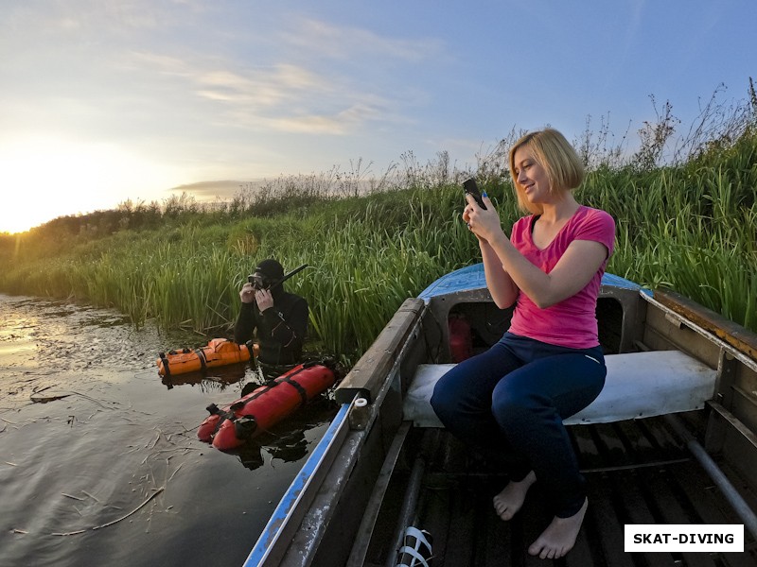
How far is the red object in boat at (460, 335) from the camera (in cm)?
381.4
